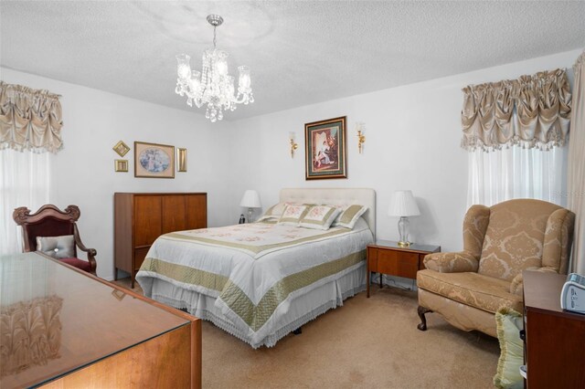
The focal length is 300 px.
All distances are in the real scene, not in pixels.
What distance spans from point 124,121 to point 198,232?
2138mm

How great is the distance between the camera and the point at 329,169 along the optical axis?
14.6 ft

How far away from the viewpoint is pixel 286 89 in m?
3.90

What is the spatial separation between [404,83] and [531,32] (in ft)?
4.49

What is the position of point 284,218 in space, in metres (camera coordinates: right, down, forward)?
(-0.11, 0.33, 4.09)

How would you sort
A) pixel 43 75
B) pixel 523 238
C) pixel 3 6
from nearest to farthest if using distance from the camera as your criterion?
1. pixel 3 6
2. pixel 523 238
3. pixel 43 75

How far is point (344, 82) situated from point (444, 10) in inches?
62.1

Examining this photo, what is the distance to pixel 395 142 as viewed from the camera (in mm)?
3855

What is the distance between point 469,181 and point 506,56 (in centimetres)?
127

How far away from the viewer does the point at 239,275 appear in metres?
2.31

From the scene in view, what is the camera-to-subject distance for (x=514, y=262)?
100 inches

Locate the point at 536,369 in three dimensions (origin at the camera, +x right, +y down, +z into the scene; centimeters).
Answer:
(104, 75, 128)

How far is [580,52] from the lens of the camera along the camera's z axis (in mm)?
2713

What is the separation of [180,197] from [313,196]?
193 centimetres

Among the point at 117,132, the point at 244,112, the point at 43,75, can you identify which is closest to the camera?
the point at 43,75

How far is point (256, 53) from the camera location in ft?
9.34

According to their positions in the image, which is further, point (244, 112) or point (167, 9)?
point (244, 112)

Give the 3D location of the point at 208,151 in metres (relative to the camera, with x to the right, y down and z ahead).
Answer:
(-1.49, -0.77, 5.35)

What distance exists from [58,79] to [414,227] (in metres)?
4.64

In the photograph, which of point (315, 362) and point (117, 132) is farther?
point (117, 132)

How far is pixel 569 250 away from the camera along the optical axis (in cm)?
229

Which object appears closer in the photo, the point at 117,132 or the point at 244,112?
the point at 117,132

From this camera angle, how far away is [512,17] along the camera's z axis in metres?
2.26
